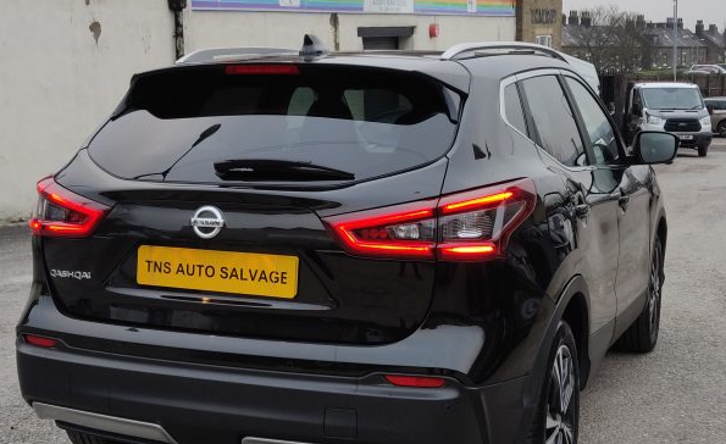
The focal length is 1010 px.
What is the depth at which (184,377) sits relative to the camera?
125 inches

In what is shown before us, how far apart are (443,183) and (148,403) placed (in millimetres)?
1186

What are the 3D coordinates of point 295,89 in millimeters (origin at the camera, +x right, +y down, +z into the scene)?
(-237, -466, 3556)

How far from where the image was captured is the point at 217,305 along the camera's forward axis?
321 centimetres

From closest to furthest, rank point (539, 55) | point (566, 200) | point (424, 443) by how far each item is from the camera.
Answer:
point (424, 443) → point (566, 200) → point (539, 55)

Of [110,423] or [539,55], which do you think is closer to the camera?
[110,423]

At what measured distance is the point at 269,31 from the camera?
756 inches

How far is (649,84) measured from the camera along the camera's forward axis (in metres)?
28.1

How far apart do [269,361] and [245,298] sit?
219 mm

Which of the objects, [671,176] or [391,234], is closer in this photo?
[391,234]

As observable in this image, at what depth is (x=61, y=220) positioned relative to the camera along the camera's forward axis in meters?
3.50

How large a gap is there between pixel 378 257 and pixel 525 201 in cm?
60

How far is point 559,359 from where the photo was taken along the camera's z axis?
12.3ft

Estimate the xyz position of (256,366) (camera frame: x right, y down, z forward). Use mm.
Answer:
(-332, 453, 3135)

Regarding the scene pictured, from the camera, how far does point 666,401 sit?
525 centimetres

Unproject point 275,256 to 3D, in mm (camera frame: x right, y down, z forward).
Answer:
(-277, 110, 3164)

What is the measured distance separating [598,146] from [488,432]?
2217 millimetres

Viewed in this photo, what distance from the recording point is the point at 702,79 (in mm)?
67474

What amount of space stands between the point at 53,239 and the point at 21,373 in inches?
19.2

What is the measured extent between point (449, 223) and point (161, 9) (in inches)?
536

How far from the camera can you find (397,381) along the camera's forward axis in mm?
3039

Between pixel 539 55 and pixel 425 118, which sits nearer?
pixel 425 118

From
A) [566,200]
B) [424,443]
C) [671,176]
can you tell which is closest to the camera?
[424,443]
